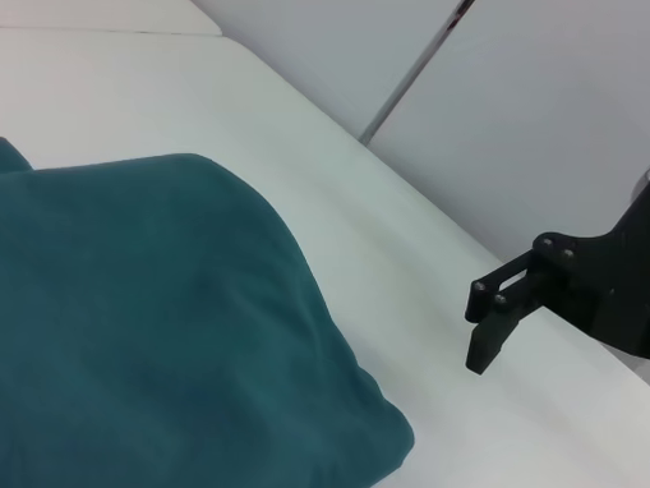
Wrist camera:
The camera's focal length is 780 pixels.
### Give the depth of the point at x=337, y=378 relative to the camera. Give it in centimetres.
About 33.0 centimetres.

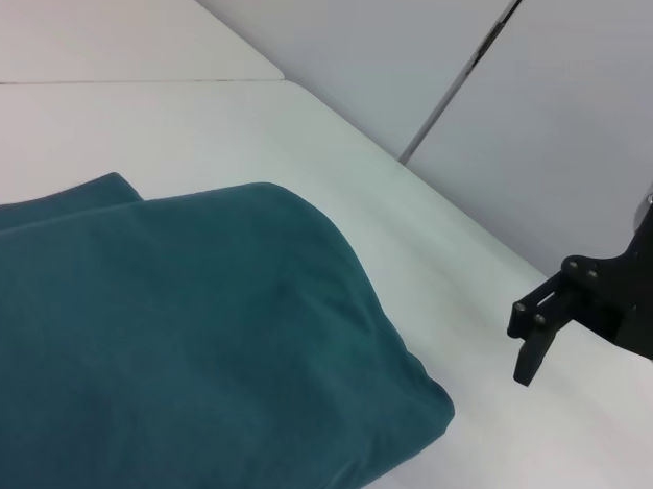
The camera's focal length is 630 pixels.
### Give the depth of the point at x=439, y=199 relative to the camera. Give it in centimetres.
About 79.4 centimetres.

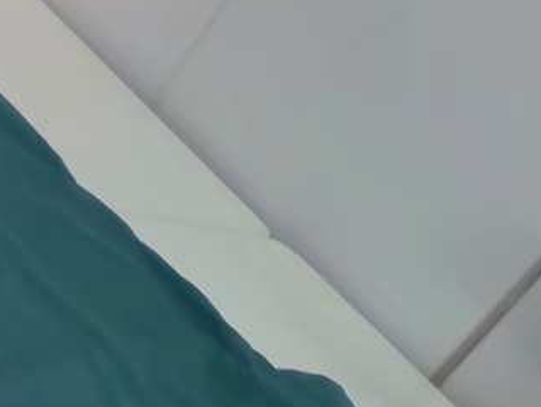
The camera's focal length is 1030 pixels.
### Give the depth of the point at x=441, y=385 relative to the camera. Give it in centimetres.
About 85.6 centimetres.

